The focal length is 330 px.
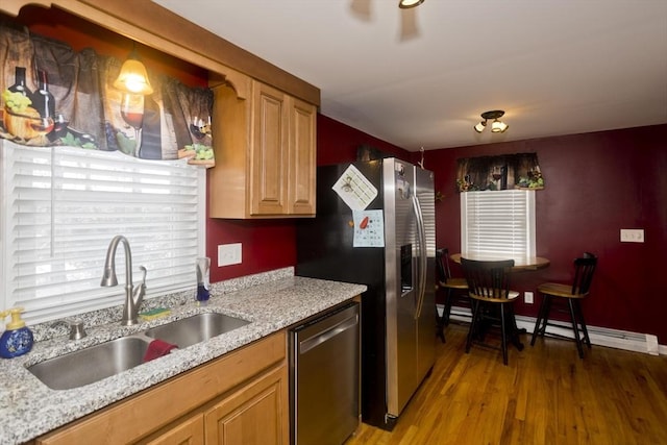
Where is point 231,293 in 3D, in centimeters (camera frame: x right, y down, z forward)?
(-64, 44, 207)

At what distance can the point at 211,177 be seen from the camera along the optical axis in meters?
1.98

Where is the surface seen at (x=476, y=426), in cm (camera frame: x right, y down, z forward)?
(94, 134, 217)

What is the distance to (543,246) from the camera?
383cm

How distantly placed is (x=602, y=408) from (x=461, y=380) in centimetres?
95

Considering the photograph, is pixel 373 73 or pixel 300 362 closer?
pixel 300 362

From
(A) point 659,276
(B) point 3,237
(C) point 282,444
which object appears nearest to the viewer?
(B) point 3,237

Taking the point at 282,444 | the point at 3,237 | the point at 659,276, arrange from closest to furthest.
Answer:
the point at 3,237 → the point at 282,444 → the point at 659,276

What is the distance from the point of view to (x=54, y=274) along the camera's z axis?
4.54ft

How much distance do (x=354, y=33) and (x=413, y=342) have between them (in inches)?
78.7

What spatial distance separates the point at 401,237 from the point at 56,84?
6.16ft

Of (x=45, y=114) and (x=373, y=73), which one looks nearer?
(x=45, y=114)

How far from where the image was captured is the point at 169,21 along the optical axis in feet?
4.75

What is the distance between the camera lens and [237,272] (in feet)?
7.09

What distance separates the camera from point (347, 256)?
2.26 meters

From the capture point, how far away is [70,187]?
1.42 metres

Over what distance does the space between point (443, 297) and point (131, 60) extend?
4.17 meters

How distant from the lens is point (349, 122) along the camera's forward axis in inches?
126

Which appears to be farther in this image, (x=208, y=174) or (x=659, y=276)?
(x=659, y=276)

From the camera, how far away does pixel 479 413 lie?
2311 millimetres

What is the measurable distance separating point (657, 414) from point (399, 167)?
97.1 inches

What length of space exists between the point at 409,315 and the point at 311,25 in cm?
186

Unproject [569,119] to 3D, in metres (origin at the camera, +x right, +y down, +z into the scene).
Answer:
(2.20, -0.96, 3.08)
